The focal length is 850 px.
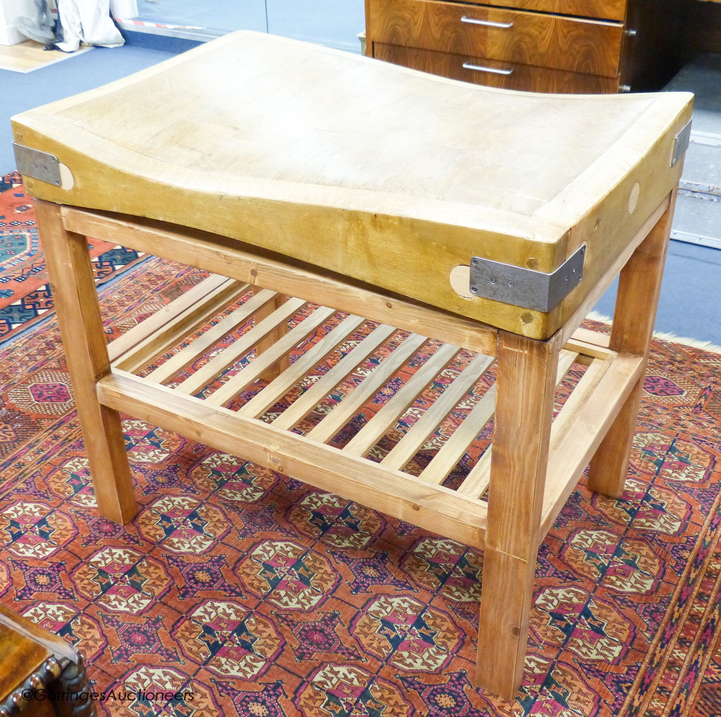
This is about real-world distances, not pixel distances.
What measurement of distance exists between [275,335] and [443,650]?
835 millimetres

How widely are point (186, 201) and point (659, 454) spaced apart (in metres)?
1.12

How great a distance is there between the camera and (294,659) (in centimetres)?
133

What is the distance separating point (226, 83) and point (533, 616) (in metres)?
1.00

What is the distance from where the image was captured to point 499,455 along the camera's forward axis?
1062 millimetres

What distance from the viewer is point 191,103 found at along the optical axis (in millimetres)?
1312

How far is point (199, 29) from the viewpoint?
418 centimetres

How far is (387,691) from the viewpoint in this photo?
4.19 feet

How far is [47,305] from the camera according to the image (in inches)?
89.1

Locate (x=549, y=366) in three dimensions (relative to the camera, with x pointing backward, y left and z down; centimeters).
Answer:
(-98, -22, 1)

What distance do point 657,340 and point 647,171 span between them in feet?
3.57

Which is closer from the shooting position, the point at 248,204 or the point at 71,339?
the point at 248,204

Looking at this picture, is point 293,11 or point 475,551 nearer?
point 475,551

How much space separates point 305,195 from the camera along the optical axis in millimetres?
1042

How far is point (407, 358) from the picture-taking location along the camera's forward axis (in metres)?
1.63

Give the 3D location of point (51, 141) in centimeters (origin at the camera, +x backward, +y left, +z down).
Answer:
(-119, 43, -30)

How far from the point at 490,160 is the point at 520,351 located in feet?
0.89

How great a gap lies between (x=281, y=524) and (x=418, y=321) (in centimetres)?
68

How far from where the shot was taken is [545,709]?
1252 millimetres

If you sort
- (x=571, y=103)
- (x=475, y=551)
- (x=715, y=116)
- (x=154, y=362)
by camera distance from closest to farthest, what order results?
1. (x=571, y=103)
2. (x=475, y=551)
3. (x=154, y=362)
4. (x=715, y=116)

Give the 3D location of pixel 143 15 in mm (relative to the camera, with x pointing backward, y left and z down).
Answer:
(-4316, 1099, -1739)

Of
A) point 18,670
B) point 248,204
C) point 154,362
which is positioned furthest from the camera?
point 154,362
